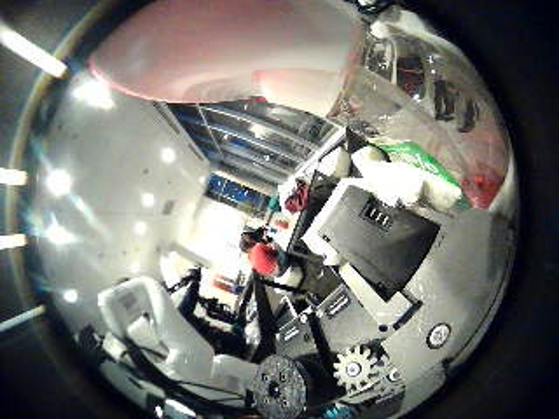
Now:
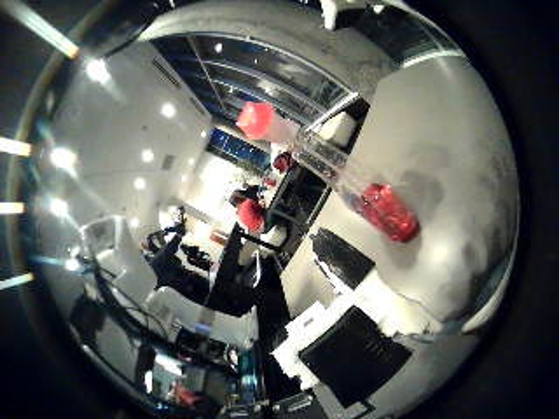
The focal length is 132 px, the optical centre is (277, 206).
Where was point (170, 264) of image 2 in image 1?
[192, 321]
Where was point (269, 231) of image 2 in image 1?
[285, 273]
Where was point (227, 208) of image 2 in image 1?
[229, 253]
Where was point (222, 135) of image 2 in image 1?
[220, 180]
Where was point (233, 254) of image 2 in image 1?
[264, 304]
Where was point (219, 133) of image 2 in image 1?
[217, 178]
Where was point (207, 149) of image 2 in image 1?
[205, 194]
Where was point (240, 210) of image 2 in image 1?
[251, 254]
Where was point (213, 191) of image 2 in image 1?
[214, 236]
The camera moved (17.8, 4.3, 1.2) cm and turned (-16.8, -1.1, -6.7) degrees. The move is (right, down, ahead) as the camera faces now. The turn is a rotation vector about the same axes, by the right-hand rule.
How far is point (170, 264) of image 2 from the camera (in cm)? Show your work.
Match in image 1: (192, 321)
Lens distortion: too large to triangulate
Depth by eye ≈ 74.0 cm
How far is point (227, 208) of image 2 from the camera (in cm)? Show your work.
Match in image 1: (229, 253)
Lens distortion: small
With the camera's turn undone = (229, 253) rotated by (16.8, 1.1, 6.7) degrees = (232, 207)
Disparity in x = 232 − 227 = 5 px, too small to triangulate
Depth by eye ≈ 614.7 cm
